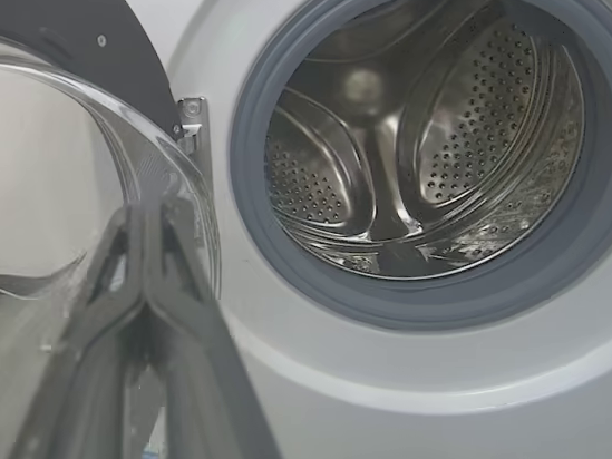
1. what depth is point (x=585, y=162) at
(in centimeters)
I'd say 54.0cm.
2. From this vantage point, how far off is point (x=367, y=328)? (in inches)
Around 22.8in.
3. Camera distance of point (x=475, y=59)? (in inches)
It's roughly 33.3in from the lens.
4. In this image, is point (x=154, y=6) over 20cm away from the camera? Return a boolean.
true
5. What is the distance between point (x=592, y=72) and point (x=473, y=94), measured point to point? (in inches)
Straight line: 14.9in.
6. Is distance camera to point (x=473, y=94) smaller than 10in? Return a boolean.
false
